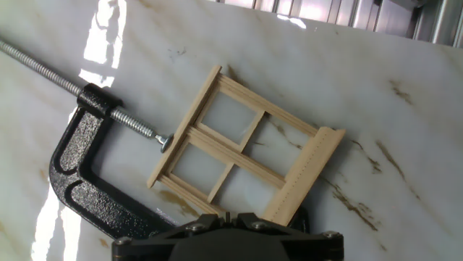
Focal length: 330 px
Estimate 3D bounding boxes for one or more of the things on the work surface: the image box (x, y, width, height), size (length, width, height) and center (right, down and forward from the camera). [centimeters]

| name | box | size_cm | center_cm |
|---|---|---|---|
| wooden window frame | [147, 66, 198, 159] | [14.7, 14.0, 2.3] | [1.2, 2.9, 34.0] |
| black metal C-clamp | [49, 84, 125, 155] | [17.1, 10.7, 2.4] | [-14.6, 4.5, 36.1] |

